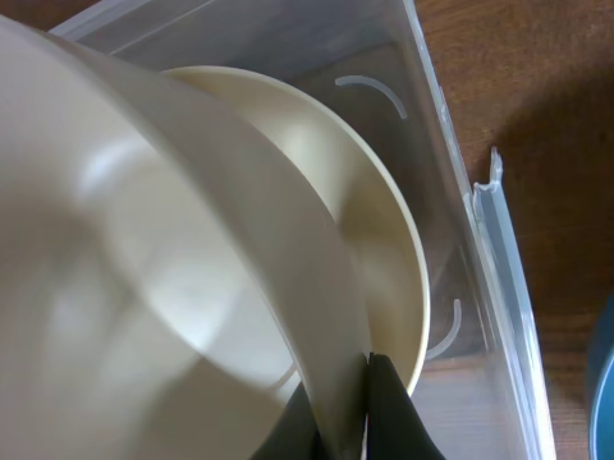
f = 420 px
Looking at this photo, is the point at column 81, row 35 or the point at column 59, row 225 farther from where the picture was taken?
point at column 81, row 35
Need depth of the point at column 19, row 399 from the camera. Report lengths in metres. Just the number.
0.144
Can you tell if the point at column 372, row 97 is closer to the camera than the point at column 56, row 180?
No.
